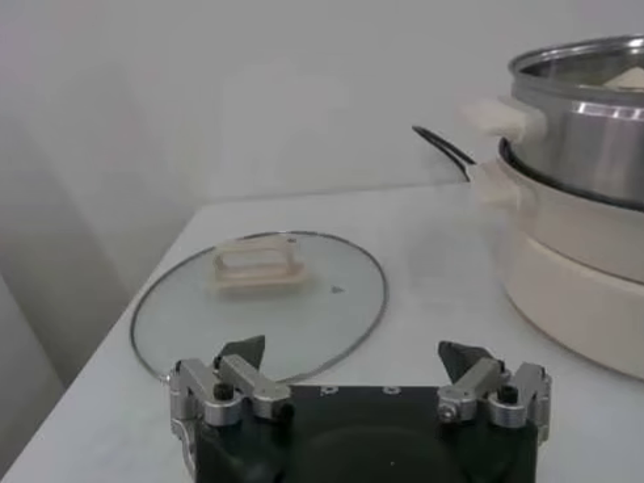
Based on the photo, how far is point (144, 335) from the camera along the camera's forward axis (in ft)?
1.47

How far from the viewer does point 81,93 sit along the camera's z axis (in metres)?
0.66

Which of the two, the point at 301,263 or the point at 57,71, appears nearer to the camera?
the point at 301,263

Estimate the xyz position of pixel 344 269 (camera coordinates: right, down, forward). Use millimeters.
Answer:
(26, 33, 502)

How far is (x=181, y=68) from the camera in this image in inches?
24.79

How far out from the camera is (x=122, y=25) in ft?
1.99

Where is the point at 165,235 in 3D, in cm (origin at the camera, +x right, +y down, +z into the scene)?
(-27.5, -1.0, 76.8)

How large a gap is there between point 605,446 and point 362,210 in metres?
0.42

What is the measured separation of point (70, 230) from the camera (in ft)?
2.54

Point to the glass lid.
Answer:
[260, 305]

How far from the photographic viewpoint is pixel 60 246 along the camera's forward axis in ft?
2.59

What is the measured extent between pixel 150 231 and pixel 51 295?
0.27m

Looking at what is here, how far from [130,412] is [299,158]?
44.2cm

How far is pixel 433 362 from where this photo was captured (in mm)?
375

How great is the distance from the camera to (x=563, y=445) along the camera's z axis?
0.29 metres

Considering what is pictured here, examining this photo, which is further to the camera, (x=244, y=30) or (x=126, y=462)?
(x=244, y=30)

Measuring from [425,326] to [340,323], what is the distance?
0.08 metres
